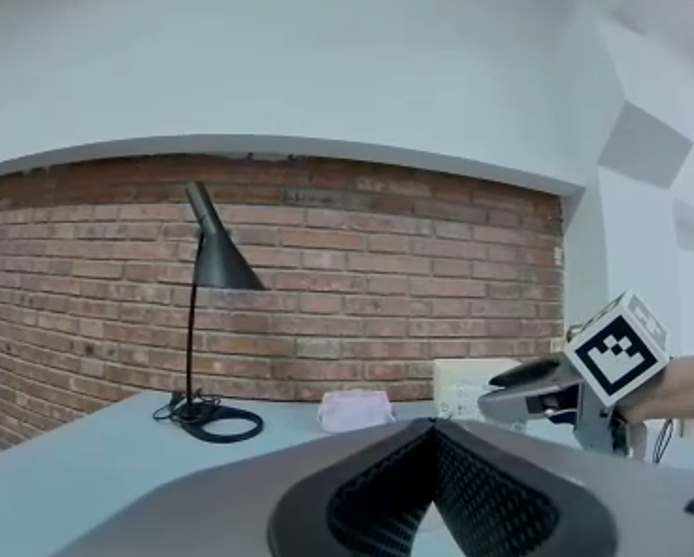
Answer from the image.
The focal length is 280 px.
range to the point at column 608, row 189 = 58.7 centimetres
depth to the point at column 662, row 163 = 52.6 centimetres
range to the point at column 334, row 82 = 69.0 centimetres
depth to the point at column 659, row 163 = 52.9 centimetres
camera range to the point at column 589, row 284 = 63.5 centimetres
camera depth of the point at column 642, row 455 = 15.0 centimetres
the point at column 644, row 342 depth from viewpoint = 13.7 centimetres
